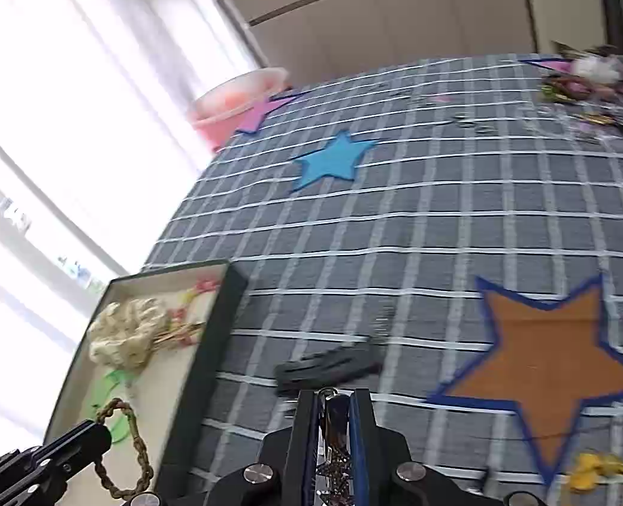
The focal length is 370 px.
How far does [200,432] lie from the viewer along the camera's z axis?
0.266 metres

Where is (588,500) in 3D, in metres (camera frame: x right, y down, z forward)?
(0.155, 0.130, 0.125)

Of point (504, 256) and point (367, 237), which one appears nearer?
point (504, 256)

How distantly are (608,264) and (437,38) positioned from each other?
54.78 inches

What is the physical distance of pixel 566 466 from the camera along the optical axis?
145mm

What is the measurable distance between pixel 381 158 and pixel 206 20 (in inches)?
51.73

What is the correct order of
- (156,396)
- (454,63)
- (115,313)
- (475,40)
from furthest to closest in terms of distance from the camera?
(475,40)
(454,63)
(115,313)
(156,396)

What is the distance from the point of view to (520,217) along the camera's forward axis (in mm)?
276

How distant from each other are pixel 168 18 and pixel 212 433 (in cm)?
140.5

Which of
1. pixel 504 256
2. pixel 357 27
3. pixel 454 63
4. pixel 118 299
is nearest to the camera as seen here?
pixel 504 256

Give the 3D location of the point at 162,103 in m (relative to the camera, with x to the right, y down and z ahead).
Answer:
(-0.445, -0.464, 0.986)

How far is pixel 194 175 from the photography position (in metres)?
1.108

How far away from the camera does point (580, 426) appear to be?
0.156 metres

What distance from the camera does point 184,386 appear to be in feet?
0.856

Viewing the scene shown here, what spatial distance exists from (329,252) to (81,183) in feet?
2.539

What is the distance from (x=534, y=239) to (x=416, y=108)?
0.277 m

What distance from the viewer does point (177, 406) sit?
0.820 feet

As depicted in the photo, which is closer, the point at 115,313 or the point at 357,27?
the point at 115,313

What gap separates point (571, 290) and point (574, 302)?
0.010 m

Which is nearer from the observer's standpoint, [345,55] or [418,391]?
[418,391]

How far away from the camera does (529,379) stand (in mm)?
191

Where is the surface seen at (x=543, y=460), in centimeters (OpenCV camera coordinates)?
(13.3, 11.4, 15.5)

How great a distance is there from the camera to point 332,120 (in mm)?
531
